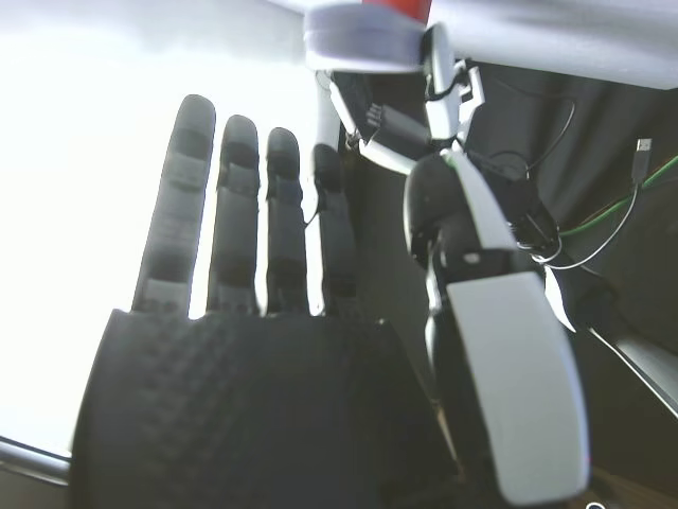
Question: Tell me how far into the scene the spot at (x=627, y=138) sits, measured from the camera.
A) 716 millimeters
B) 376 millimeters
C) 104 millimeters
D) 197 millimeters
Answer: A

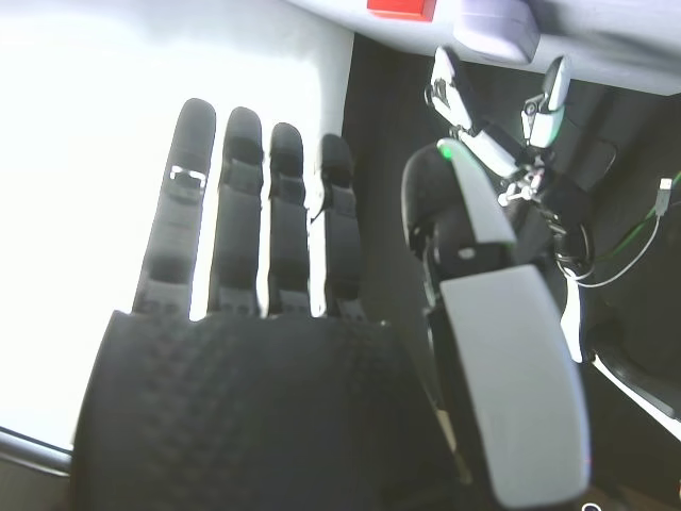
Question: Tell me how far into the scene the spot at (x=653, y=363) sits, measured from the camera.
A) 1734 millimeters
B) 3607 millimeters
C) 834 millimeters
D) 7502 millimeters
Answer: C

